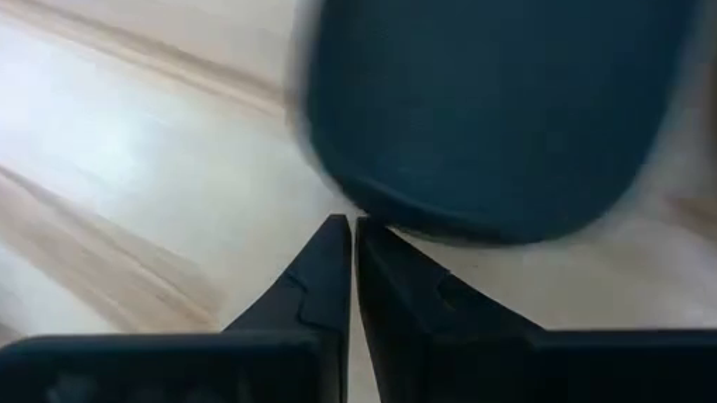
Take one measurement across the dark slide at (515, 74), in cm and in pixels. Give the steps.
Actual span ≈ 8.9 cm
Edges: (308, 74), (674, 74)
Span in the image = 674 - 308 = 366 px
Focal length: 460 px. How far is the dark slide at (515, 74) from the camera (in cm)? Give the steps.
Depth = focal length · actual span / span in the image = 460 · 8.9 / 366 = 11.2 cm
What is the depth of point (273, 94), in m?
0.136
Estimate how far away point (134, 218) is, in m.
0.140
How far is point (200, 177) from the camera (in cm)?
13.8
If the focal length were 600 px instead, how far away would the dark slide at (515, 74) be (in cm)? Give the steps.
Depth = focal length · actual span / span in the image = 600 · 8.9 / 366 = 14.6 cm
